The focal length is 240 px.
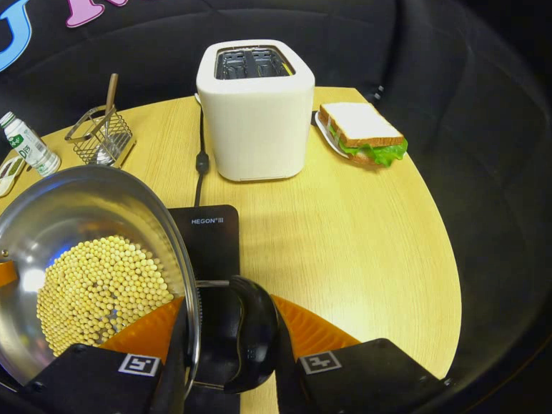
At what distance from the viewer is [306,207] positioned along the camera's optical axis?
29.4 cm

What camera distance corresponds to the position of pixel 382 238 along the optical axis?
270 millimetres

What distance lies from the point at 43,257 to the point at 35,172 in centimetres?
42.5

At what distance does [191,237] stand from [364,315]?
8.50 inches

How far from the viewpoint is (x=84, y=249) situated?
170mm

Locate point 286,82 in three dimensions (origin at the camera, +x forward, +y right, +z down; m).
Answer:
(0.185, 0.016, -0.129)

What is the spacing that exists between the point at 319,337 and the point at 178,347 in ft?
0.20

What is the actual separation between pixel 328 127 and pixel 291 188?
14.1 centimetres

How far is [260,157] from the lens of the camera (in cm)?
26.7

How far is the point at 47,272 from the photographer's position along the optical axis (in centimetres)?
14.7

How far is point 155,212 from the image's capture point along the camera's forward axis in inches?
5.08

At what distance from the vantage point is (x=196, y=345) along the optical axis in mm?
83

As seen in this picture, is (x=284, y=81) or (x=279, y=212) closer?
(x=284, y=81)

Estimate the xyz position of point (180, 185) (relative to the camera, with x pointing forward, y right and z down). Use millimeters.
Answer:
(312, -138, -35)

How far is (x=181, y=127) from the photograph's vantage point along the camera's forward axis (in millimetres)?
387

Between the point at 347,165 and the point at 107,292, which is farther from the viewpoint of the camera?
the point at 347,165

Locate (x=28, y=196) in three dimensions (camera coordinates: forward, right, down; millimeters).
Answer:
(123, -234, -8)

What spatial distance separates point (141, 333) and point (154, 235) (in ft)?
0.33

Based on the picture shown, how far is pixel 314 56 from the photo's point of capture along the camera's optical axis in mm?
517

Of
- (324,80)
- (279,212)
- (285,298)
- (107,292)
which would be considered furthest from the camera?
(324,80)

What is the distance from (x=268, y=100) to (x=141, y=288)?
222mm

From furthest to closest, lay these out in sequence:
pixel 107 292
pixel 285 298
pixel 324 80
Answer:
pixel 324 80, pixel 285 298, pixel 107 292

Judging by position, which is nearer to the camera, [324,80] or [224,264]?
[224,264]
